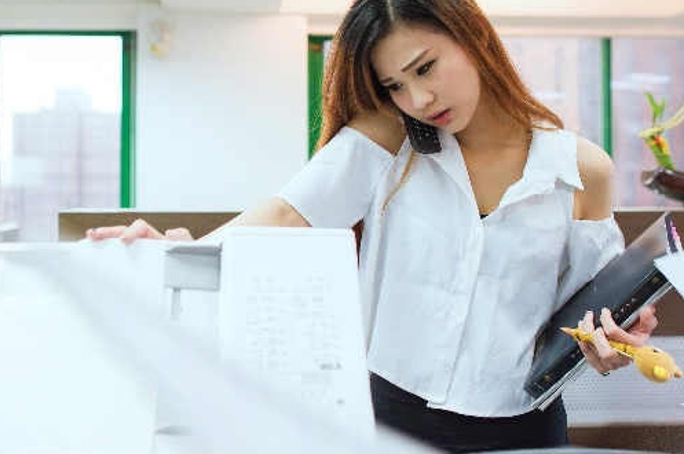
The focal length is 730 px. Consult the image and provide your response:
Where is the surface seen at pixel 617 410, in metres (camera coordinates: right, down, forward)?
(0.53, 0.35, 1.49)

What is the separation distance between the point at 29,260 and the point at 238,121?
2.98 meters

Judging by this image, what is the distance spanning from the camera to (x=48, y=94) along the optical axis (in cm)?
60

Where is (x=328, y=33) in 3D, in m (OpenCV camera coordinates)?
(-0.02, -0.20, 0.75)

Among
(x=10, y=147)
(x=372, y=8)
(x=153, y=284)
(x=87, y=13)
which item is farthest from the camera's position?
(x=372, y=8)

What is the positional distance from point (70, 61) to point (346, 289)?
1.01 feet

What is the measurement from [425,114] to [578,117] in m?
0.29

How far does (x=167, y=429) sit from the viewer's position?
1.35ft

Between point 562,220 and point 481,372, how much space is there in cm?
17

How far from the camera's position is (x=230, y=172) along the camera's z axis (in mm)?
3841

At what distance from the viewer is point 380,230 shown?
0.74m

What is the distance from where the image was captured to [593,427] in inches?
58.4

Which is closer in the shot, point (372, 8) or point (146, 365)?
point (146, 365)

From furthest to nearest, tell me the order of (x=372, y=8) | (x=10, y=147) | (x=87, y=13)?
(x=372, y=8) → (x=10, y=147) → (x=87, y=13)

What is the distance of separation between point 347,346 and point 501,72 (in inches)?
15.1

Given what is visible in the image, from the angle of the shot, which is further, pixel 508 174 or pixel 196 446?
pixel 508 174

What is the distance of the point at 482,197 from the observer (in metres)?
0.72

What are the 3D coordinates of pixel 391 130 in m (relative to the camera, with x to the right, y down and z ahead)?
(0.05, -0.10, 0.74)

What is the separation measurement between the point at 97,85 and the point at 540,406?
1.68 feet

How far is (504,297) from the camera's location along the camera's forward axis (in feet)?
2.33

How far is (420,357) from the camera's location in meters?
0.74

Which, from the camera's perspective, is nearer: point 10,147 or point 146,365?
point 146,365

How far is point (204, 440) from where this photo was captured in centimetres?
40
